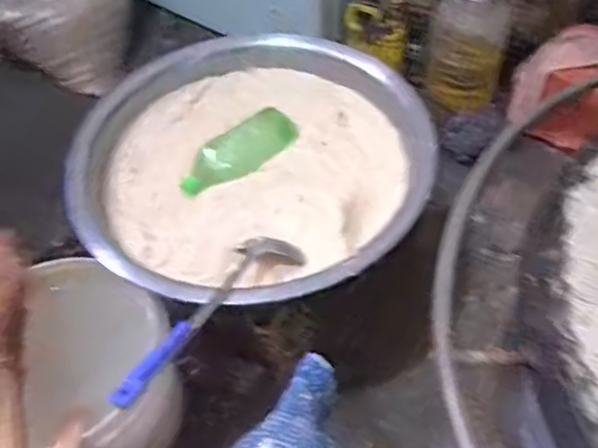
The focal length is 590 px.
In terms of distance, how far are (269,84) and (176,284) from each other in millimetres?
408

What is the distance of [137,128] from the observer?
3.197 feet

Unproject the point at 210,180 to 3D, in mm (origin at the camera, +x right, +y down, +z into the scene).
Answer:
(-136, -67, 903)

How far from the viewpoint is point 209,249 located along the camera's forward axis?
2.756 ft

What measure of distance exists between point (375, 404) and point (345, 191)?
15.29 inches

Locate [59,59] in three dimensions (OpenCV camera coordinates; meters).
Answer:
(-0.614, -0.422, 1.507)

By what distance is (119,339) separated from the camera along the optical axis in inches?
29.57

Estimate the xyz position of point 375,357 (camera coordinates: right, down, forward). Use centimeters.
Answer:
(13.4, 23.3, 105.0)

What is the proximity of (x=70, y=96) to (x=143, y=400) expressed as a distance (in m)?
1.13

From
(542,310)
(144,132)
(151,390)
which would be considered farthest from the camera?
(144,132)

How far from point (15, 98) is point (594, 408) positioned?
1.50 m

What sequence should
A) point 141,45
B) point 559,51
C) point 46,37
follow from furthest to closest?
1. point 141,45
2. point 46,37
3. point 559,51

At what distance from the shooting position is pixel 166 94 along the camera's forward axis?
3.321 ft

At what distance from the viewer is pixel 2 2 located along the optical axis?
4.627ft

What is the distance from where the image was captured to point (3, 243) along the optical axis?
0.75 metres

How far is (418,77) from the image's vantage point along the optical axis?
4.713 ft

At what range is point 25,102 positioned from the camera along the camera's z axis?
1543 millimetres

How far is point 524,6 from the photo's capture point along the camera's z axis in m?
1.31

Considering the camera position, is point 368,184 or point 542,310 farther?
point 368,184

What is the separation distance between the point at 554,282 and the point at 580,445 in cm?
14.1

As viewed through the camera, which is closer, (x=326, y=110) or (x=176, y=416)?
(x=176, y=416)

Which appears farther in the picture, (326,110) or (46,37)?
(46,37)

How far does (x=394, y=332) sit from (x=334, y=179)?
0.31 meters
